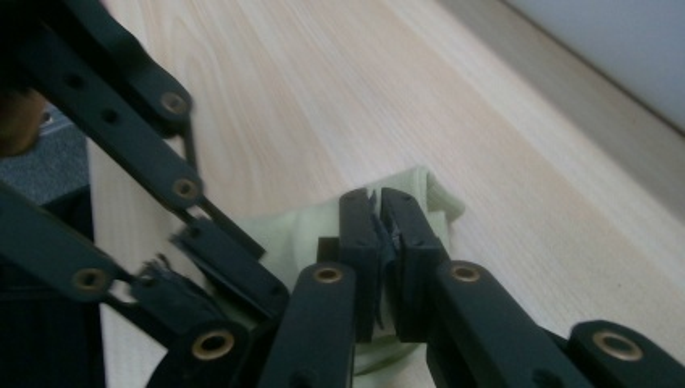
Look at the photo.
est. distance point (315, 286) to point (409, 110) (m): 0.130
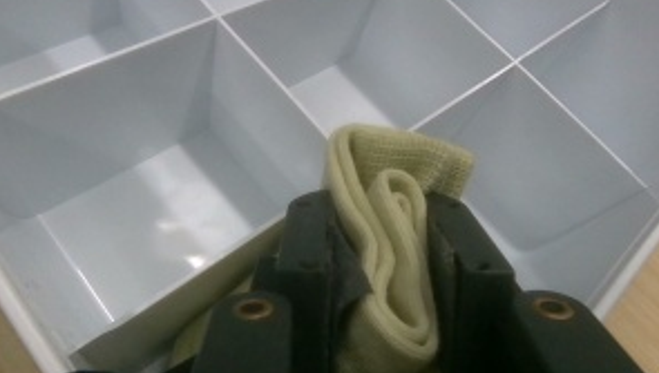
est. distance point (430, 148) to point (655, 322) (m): 0.170
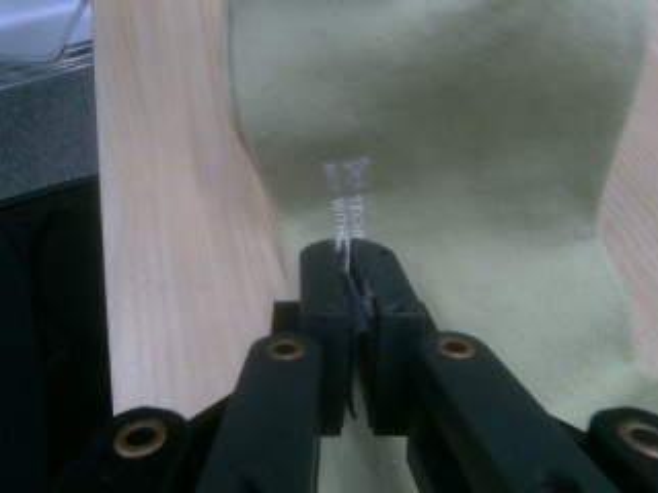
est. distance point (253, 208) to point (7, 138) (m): 1.136
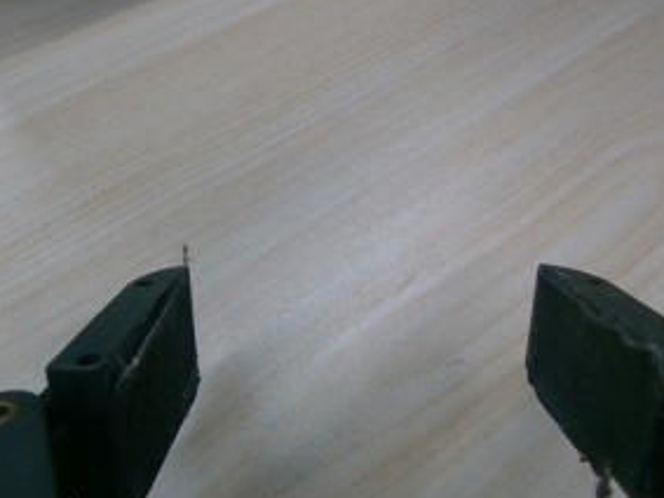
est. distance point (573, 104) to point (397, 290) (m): 0.091
